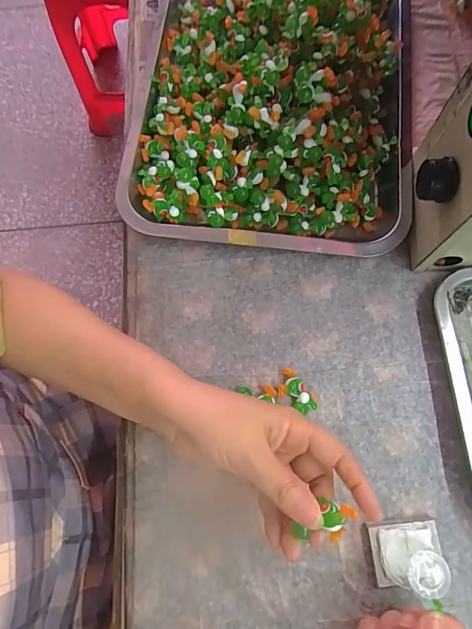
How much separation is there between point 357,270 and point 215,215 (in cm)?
13.8

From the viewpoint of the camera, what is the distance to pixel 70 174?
1.30 meters

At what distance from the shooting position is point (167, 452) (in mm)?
316

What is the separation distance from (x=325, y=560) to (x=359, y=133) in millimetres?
353

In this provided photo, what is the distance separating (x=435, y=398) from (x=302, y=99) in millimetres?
274

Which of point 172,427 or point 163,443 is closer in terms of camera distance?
point 172,427

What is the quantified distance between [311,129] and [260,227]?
9.0 cm

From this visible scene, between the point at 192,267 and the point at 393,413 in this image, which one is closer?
the point at 393,413

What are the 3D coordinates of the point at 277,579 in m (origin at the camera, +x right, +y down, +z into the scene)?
(0.031, 0.196, 0.288)

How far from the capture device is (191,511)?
30.5 centimetres

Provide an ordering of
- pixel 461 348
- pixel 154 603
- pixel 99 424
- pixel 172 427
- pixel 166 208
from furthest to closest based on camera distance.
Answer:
pixel 99 424, pixel 166 208, pixel 461 348, pixel 154 603, pixel 172 427

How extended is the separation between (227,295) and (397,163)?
0.666ft

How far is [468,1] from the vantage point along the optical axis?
15.92 inches

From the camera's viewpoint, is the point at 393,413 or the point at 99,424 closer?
the point at 393,413

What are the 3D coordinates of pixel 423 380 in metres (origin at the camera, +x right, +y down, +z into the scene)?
(0.158, 0.055, 0.323)

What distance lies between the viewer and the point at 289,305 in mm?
344

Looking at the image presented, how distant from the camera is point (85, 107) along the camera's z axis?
131.4cm

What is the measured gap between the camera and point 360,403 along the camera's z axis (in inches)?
12.59

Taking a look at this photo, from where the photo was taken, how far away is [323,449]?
0.24 metres

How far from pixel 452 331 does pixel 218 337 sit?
195 millimetres

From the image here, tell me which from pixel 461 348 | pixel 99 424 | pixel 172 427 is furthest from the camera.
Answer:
pixel 99 424

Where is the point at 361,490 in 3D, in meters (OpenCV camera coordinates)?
(0.075, 0.105, 0.230)

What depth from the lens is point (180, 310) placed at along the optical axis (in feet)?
1.13
